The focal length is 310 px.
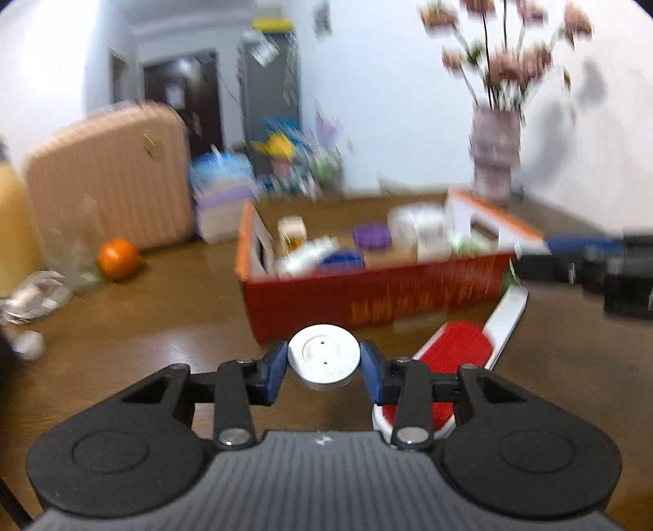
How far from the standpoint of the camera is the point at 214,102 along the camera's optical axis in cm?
378.4

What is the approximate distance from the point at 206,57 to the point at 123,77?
4.426 feet

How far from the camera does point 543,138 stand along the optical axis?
2.082ft

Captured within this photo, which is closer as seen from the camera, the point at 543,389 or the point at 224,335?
the point at 543,389

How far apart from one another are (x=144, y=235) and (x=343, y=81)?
6.009 feet

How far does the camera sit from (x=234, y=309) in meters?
0.318

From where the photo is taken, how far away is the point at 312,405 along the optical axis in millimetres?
210

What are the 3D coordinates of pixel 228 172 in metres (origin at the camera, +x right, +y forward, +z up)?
(-0.160, 0.467, 0.164)

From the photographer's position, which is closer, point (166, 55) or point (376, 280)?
point (376, 280)

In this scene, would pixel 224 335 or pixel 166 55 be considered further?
pixel 166 55

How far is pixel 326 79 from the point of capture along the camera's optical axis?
1.976m

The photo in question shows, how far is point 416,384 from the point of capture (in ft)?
0.285

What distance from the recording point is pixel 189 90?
3556 mm

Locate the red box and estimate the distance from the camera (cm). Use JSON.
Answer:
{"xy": [367, 294], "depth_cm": 26.0}

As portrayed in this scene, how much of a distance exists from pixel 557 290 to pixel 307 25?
9.133 ft

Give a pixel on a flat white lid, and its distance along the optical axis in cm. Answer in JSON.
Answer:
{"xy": [323, 360], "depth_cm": 13.8}

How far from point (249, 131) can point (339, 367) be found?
3017 millimetres

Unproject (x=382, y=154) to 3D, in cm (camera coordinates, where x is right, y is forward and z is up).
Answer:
(30.6, 154.4, 63.9)

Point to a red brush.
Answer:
(454, 360)

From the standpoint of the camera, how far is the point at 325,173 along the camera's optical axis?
6.678ft
